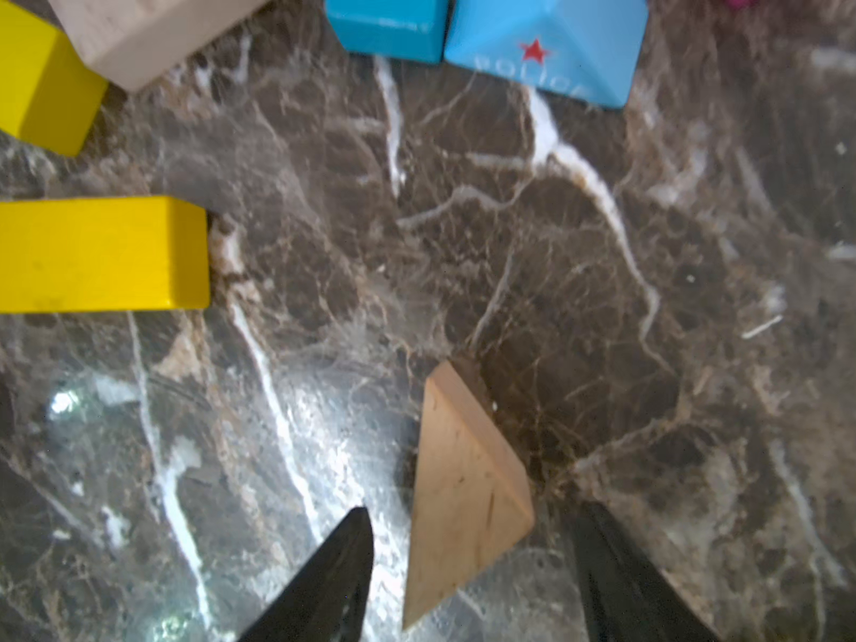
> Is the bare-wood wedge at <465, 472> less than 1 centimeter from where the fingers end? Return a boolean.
False
